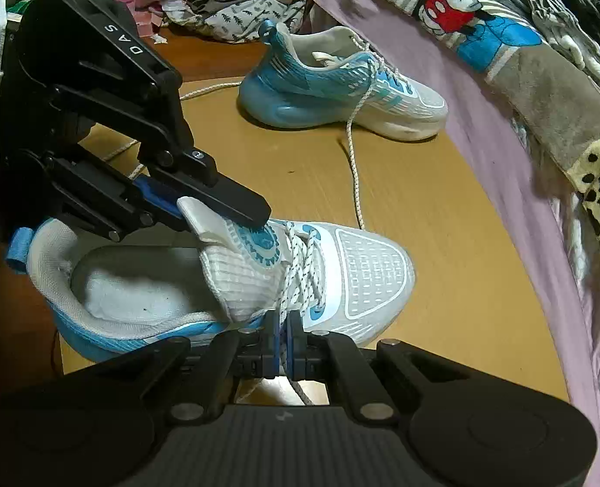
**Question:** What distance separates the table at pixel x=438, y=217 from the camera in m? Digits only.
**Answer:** 0.35

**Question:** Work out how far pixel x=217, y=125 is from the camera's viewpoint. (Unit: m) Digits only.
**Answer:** 0.35

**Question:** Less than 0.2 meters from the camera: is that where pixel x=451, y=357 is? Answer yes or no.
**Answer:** No.

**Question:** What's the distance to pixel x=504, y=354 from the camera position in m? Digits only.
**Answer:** 0.29

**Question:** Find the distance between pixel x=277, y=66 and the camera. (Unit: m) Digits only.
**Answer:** 0.30

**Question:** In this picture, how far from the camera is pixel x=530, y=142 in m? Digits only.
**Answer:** 0.37

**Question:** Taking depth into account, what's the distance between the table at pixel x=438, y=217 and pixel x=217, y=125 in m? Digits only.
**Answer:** 0.28

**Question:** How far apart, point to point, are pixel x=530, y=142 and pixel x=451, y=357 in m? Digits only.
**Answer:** 0.33

